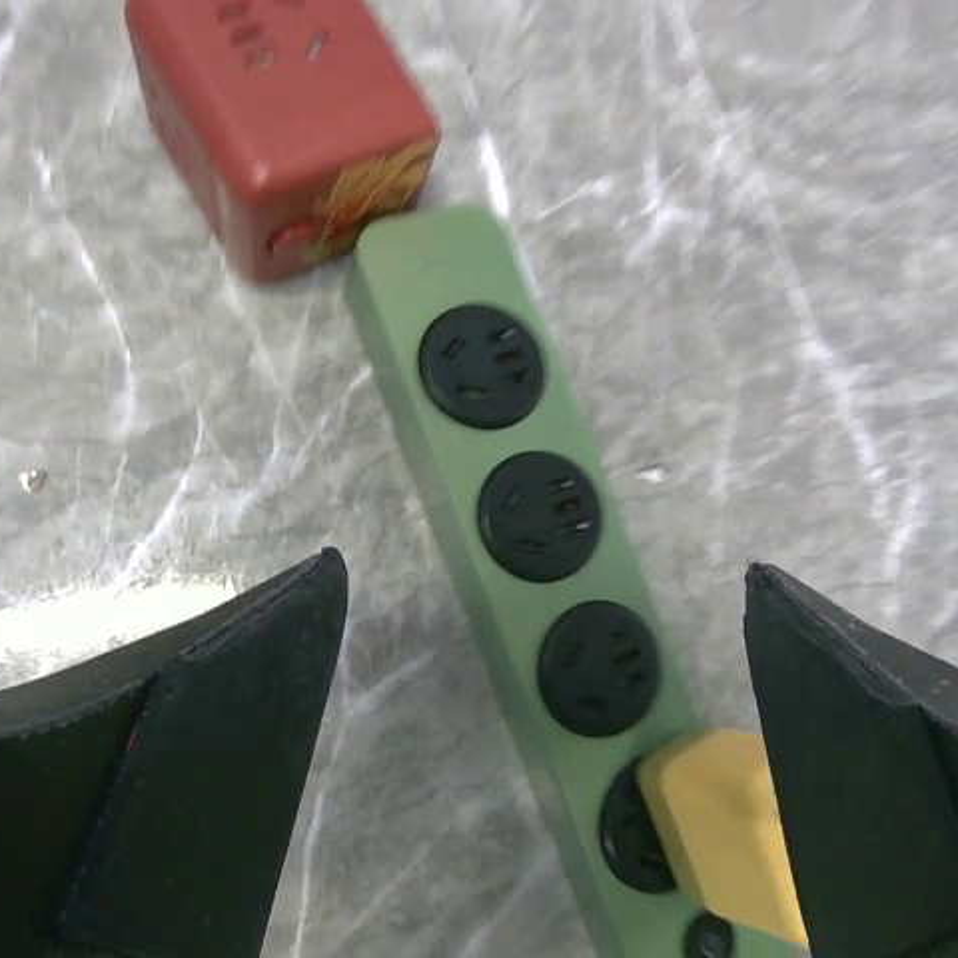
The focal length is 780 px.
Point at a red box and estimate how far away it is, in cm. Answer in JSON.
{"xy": [294, 124], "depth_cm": 18.3}
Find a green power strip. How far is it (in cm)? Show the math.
Pixel: (460, 348)
Edges: (473, 630), (637, 566)
Span in pixels = √((637 - 473)² + (630 - 566)²) = 176 px
Real span ≈ 5.0 cm
Depth = focal length · real span / span in pixels = 780 · 5.0 / 176 = 22.2 cm
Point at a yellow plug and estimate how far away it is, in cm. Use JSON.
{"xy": [707, 783], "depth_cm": 18.6}
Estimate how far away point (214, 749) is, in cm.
9.6
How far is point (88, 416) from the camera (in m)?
0.207
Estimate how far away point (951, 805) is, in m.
0.068
